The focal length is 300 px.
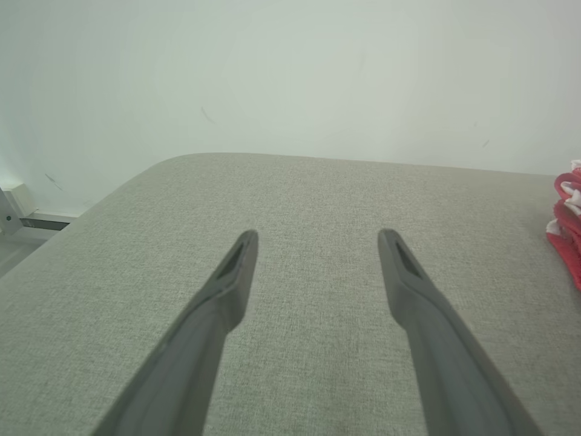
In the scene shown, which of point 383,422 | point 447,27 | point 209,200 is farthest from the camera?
point 447,27

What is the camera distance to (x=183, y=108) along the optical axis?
2.182 ft

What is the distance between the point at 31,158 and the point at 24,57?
262 mm

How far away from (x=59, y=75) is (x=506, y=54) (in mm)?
923

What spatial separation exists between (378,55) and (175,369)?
0.619 meters

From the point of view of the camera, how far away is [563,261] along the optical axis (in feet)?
0.781

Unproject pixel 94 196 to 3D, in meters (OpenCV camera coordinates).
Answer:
(-0.536, -0.059, 0.836)

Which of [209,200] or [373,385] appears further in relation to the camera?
[209,200]

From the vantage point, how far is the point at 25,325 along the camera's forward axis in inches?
8.92

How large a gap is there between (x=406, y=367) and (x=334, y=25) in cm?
57.2

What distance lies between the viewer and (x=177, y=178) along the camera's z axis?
1.396ft

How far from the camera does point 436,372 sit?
0.062 metres

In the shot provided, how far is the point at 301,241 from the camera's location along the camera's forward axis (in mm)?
277

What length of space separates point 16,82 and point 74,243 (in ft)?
2.197

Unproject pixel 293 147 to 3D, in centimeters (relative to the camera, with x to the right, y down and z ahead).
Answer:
(0.7, -15.8, 66.4)

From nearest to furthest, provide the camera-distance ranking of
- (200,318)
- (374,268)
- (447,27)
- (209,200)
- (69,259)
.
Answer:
(200,318)
(374,268)
(69,259)
(209,200)
(447,27)

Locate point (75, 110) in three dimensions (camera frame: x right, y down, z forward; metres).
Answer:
(-0.500, -0.251, 0.717)

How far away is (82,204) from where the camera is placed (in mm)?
861

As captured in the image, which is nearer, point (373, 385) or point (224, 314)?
point (224, 314)

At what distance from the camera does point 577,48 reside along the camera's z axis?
1.541 feet

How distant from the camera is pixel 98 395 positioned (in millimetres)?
177

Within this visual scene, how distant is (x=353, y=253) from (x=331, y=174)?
17.6 centimetres

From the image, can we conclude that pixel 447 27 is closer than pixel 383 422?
No
